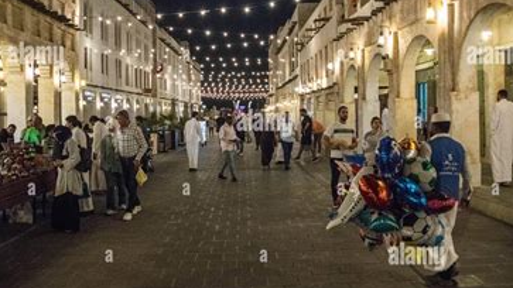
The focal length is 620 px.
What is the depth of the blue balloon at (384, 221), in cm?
615.2
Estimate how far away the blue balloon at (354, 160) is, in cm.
725.0
